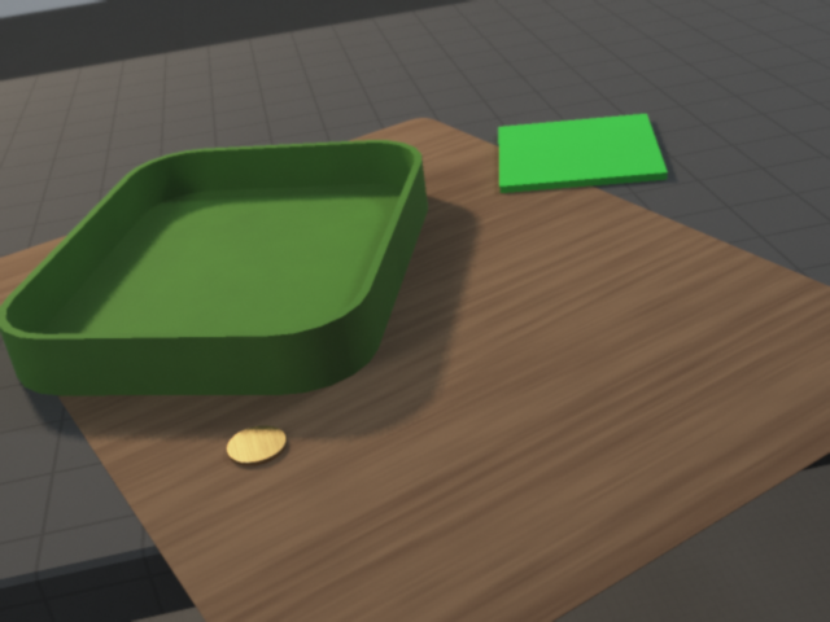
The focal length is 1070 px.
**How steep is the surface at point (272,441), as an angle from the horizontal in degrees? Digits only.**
0

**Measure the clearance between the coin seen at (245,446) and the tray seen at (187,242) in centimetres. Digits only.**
2.2

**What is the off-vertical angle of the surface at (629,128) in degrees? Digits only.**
90

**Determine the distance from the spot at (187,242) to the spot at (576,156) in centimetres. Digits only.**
20.8

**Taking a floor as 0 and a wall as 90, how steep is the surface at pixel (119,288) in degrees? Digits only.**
0

